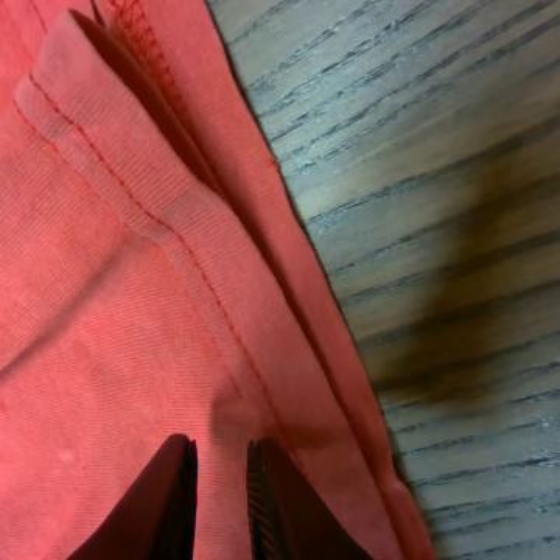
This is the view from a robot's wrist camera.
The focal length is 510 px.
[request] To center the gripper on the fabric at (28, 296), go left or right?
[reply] Left.
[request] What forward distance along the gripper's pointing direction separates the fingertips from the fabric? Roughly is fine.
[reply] 30 mm.
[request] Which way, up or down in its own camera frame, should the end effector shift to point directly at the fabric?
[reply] Up.
